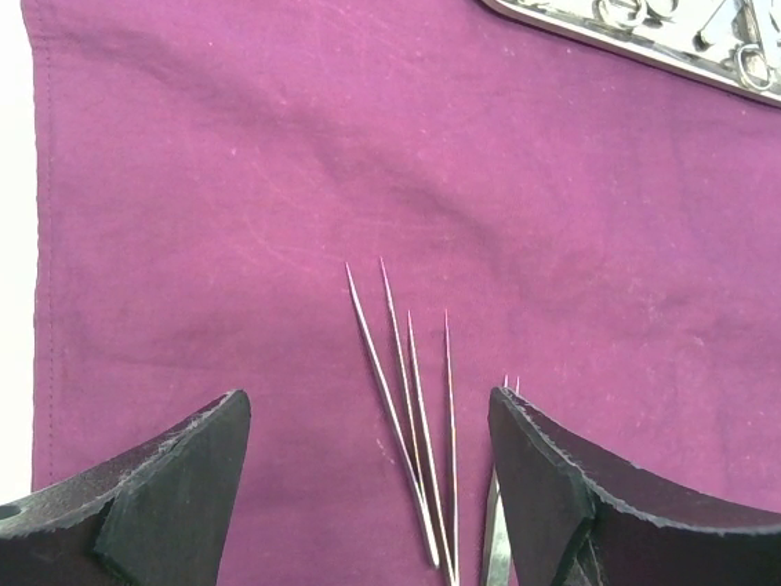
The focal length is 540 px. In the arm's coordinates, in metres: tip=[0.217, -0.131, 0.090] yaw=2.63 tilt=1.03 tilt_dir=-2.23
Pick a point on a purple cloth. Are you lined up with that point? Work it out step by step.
Purple cloth: at (616, 222)
Where the gripper would land if it went straight down: (332, 400)
Error right in the image ≈ 0.141 m
Error up in the image ≈ 0.090 m
Image right, in the arm's axes = (cos(yaw), sin(yaw)) = (cos(2.63), sin(2.63)) = (-0.872, 0.490)
Image up, in the arm's axes = (-sin(yaw), cos(yaw)) = (-0.490, -0.872)
Move = error right · image right + error up · image up = 0.141 · (-0.872, 0.490) + 0.090 · (-0.490, -0.872) = (-0.167, -0.009) m
Goal = tip + move = (0.217, -0.131) + (-0.167, -0.009) = (0.050, -0.140) m
Length of the move = √((-0.167)² + (-0.009)²) = 0.167 m
Lined up (within 0.02 m)? 0.167 ≥ 0.02, so no
